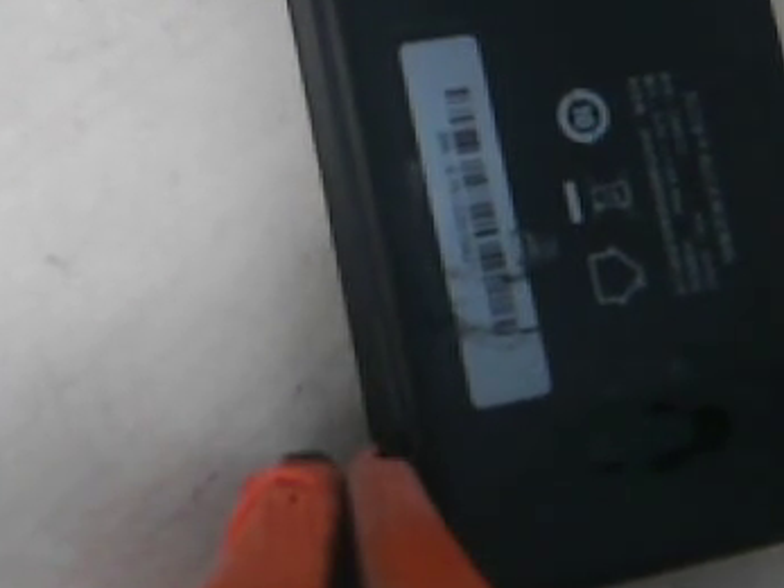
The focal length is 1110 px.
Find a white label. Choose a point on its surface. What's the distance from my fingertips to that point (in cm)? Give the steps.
Where the fingertips would meet: pixel (349, 534), depth ≈ 12.0 cm
White label: pixel (480, 240), depth ≈ 11.8 cm
Forward = object depth − fingertip depth = 11.8 − 12.0 = -0.2 cm
Right of the fingertips ≈ 1.4 cm
Down from the fingertips ≈ -3.1 cm
Total distance = √(forward² + right² + down²) = √((-0.2)² + 1.4² + (-3.1)²) = 3.4 cm
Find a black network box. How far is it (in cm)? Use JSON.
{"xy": [595, 308], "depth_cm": 11.9}
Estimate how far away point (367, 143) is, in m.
0.117
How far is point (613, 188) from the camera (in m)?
0.121
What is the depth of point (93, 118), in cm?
13.6
